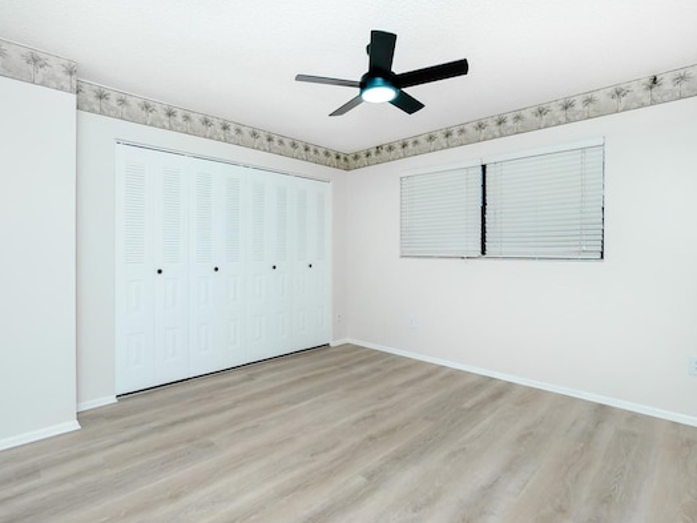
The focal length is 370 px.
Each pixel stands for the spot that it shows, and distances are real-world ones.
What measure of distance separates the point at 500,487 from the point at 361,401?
4.32 ft

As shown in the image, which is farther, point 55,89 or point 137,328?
point 137,328

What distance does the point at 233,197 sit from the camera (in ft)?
12.8

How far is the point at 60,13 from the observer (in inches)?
80.2

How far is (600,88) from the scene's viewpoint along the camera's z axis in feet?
10.6

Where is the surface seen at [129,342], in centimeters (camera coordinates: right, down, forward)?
(-192, 71, 315)

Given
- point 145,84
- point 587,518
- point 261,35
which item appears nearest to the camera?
point 587,518

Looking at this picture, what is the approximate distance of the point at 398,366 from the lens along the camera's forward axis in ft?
13.7

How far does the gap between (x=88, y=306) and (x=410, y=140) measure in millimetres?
3735

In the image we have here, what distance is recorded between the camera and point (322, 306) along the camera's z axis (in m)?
4.92

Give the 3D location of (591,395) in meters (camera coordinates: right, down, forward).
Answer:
(2.05, 1.14, 3.33)

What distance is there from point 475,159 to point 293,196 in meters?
2.10

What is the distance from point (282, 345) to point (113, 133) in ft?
9.19

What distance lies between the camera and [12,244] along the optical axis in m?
2.29

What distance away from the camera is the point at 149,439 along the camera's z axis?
243cm

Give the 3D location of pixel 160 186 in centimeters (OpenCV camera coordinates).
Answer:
(-175, -69, 332)

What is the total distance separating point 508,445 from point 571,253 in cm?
180

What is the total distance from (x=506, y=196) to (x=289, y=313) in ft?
8.91

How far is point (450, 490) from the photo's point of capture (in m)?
2.04

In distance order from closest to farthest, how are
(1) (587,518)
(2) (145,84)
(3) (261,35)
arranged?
(1) (587,518) → (3) (261,35) → (2) (145,84)

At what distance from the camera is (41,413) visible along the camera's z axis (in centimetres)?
242

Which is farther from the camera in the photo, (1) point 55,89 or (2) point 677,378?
(2) point 677,378

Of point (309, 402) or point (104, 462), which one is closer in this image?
point (104, 462)
